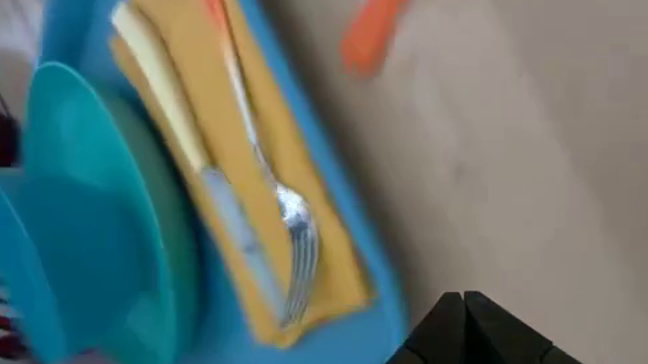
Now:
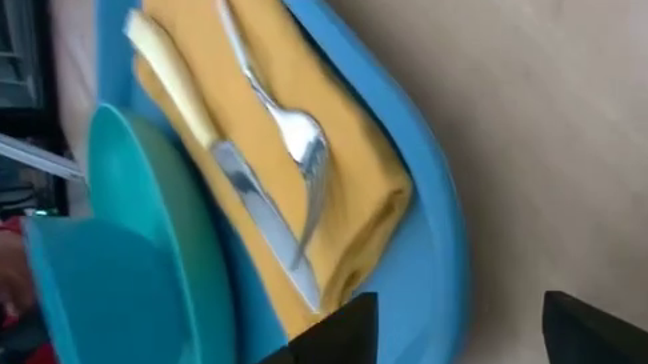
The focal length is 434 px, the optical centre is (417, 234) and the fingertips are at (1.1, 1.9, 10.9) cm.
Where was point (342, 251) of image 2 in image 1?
[324, 314]
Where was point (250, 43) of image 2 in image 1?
[257, 115]
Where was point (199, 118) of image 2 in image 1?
[191, 138]
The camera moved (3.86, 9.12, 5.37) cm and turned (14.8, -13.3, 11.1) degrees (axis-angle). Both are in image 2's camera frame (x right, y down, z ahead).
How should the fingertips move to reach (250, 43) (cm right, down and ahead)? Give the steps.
Match in image 1: (257, 115)
Lens distortion: small
With the camera's turn undone = (257, 115) rotated by (-14.8, 13.3, -11.1) degrees = (359, 254)
Shift in y = 254 - 43 = 211 px
Pixels from centre = 254 - 234 = 20 px
Depth = (focal length * move down - pixels from centre * move ahead) / shift = (434 * 9.12 - 20 * 5.37) / 211 = (3958.08 - 107.4) / 211 = 3850.68 / 211 = 18.2 cm
Right of the camera = (x - centre x) * depth / focal length = (250 - 417) * 18.2 / 434 = -7.0 cm
Down from the camera = (y - centre y) * depth / focal length = (43 - 234) * 18.2 / 434 = -8.0 cm
From the fingertips = (right, down, depth) - fingertips = (-7.0, -8.0, 18.2) - (1.1, 1.9, 10.9) = (-8.1, -9.9, 7.3) cm
Between the fingers? no
